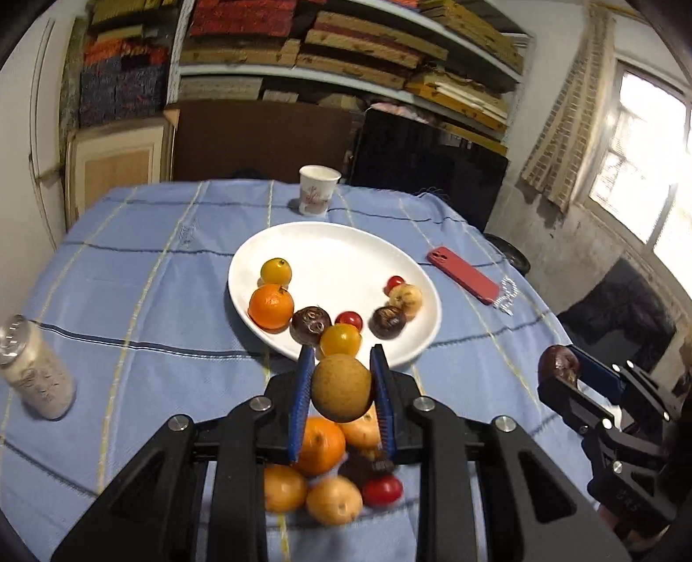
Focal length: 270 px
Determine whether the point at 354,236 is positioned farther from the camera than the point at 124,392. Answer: Yes
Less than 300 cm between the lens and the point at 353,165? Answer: Yes
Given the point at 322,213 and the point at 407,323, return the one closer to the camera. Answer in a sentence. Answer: Looking at the point at 322,213 and the point at 407,323, what sits nearer the lens is the point at 407,323.
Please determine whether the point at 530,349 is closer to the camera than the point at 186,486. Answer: No
